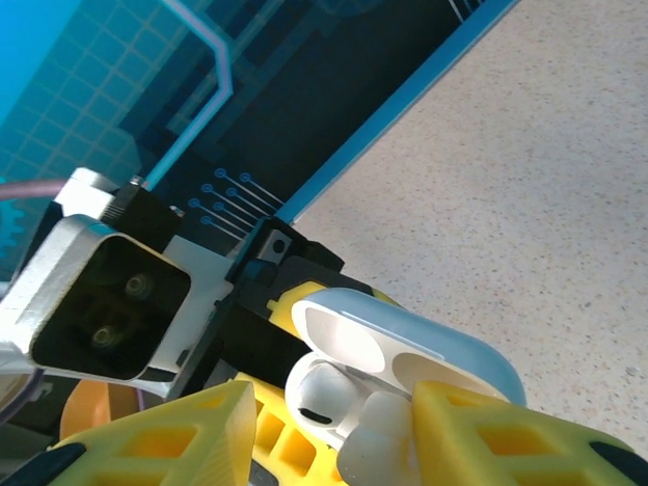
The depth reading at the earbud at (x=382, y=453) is 3.4 inches.
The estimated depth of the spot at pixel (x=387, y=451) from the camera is 3.4 inches.
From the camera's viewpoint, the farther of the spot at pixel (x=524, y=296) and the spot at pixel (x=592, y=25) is the spot at pixel (x=592, y=25).
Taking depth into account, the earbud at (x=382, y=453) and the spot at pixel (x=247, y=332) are 3.8 inches apart.
